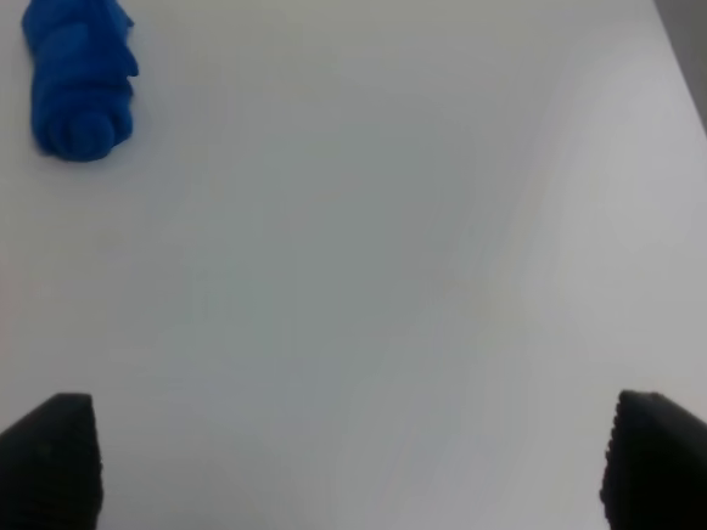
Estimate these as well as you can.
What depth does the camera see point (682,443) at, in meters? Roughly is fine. approximately 0.10 meters
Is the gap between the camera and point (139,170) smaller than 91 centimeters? yes
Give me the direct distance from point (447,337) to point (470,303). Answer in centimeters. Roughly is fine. approximately 3 centimeters
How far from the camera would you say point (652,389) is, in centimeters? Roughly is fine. approximately 36 centimeters
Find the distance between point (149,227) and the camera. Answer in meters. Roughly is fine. approximately 0.46 meters
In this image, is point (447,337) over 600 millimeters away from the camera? no
